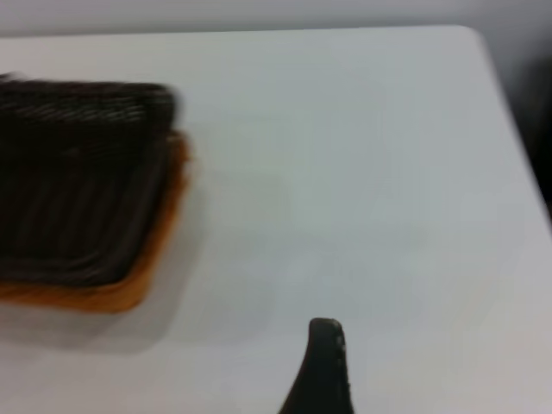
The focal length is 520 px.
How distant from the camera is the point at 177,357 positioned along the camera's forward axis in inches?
18.68

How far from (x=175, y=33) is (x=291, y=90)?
0.634 feet

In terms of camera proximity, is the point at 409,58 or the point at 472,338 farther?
the point at 409,58

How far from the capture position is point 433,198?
0.556m

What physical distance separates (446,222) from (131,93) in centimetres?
33.4

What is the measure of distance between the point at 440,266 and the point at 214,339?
228mm

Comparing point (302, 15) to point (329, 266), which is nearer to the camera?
point (329, 266)

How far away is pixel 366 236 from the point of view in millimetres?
534

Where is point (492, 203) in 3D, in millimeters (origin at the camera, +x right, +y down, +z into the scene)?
(231, -8, 551)

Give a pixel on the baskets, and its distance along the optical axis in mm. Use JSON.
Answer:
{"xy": [87, 189], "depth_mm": 549}

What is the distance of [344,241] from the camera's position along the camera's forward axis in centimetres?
53.1

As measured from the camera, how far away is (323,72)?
66.7 centimetres

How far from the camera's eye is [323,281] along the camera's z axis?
0.508m

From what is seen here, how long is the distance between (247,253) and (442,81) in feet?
1.092

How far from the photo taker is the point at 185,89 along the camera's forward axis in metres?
0.655

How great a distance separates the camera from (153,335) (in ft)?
1.594

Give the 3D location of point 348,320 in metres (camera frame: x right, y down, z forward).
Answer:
(0.072, 0.101, 0.487)
